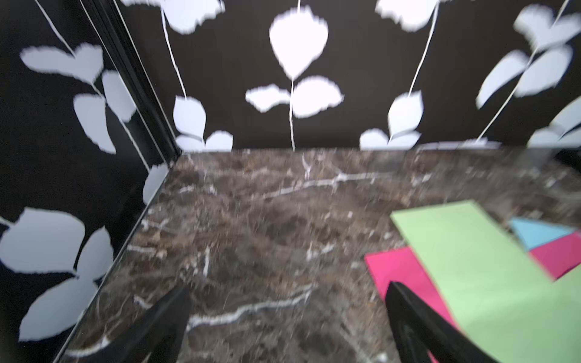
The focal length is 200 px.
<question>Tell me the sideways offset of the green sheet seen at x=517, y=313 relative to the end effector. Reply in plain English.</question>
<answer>From here, 0.27 meters to the right.</answer>
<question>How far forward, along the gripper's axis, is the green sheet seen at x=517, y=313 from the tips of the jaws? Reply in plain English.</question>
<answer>Roughly 0.08 meters ahead of the tips.</answer>
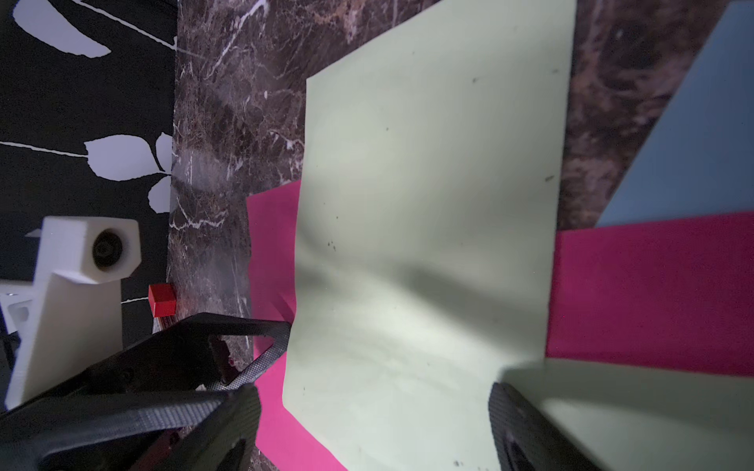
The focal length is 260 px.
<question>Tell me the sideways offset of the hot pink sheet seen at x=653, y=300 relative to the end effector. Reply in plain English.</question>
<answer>From here, 0.07 meters to the right.</answer>
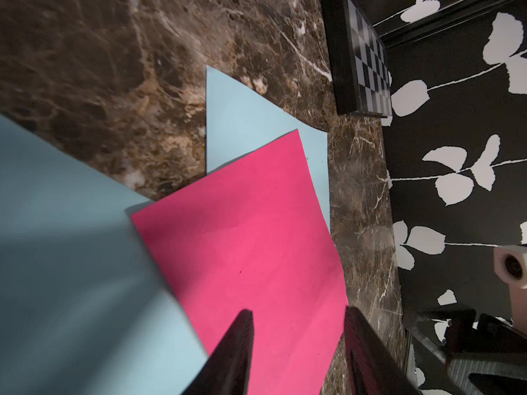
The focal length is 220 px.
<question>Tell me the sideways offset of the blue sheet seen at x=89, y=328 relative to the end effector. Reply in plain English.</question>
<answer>From here, 0.07 meters to the left.</answer>
